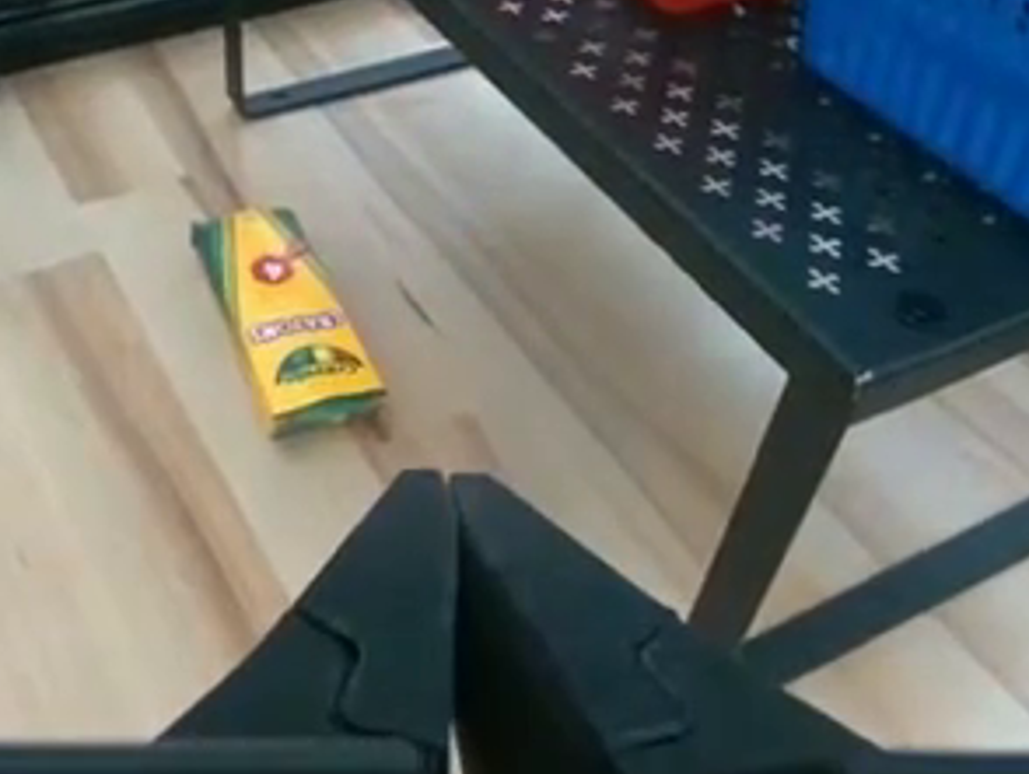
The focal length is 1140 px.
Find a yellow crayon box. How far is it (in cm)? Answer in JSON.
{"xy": [288, 330], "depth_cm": 37.2}
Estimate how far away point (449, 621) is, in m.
0.07
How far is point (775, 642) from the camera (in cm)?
31.2
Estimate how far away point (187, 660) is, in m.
0.30
